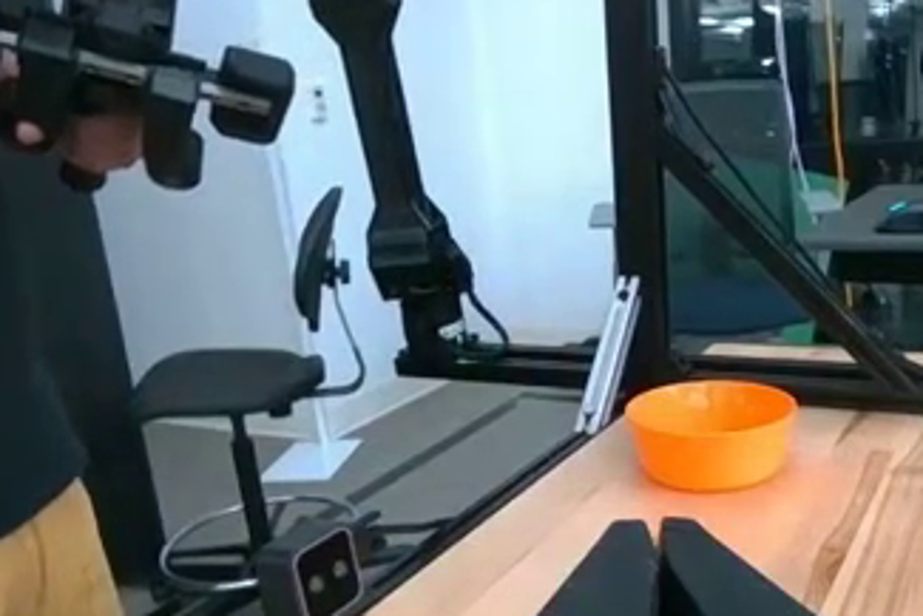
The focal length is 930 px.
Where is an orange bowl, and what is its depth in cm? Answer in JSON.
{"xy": [722, 464], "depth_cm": 61.4}
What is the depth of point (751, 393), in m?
0.69
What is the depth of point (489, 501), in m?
0.64
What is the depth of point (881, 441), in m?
0.68
